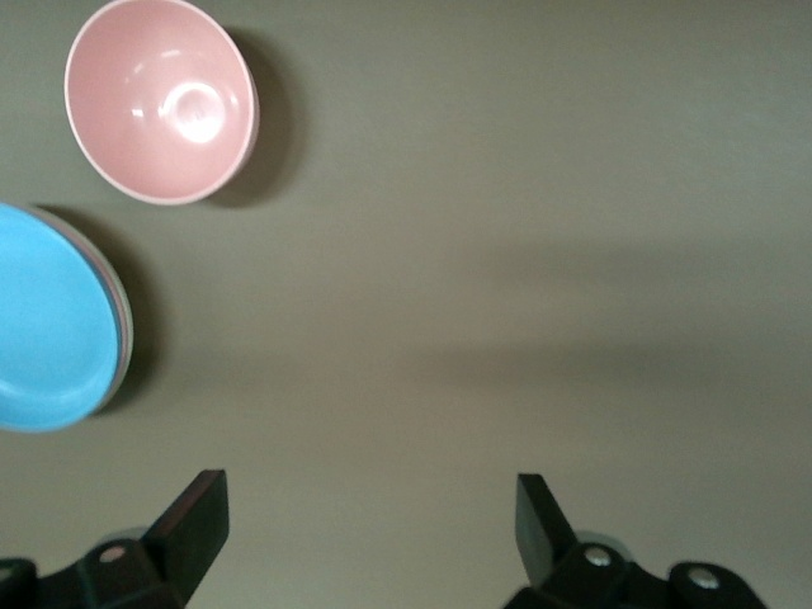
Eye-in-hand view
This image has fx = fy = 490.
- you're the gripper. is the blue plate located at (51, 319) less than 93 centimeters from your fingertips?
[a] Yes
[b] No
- [a]
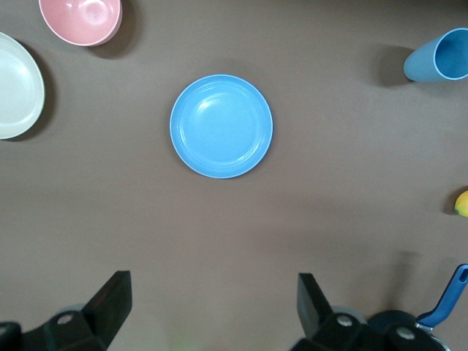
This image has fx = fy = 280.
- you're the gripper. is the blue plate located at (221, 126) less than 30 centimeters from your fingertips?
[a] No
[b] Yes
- [a]
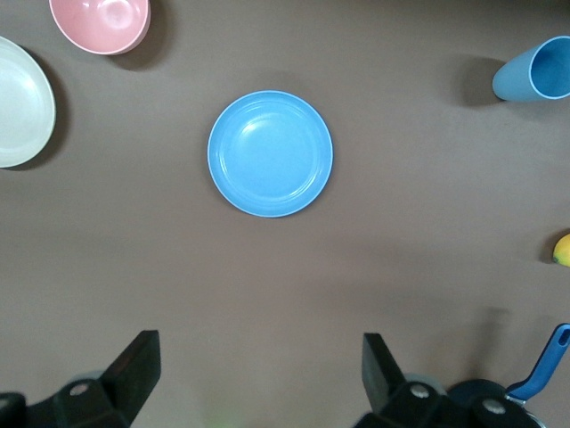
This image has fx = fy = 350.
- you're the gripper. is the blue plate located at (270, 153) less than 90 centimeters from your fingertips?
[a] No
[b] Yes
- [b]
